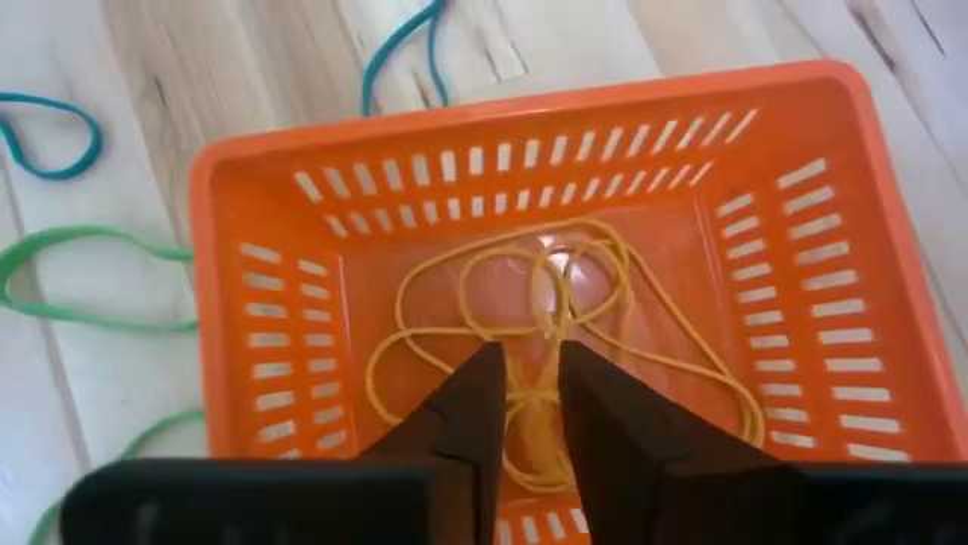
(1) How far are the fingers' ends from the orange bin at (274, 273)? Answer in mm. No need to be exact. Answer in a sentence.
Solution: The gap between the jaw tips and the orange bin at (274, 273) is about 68 mm.
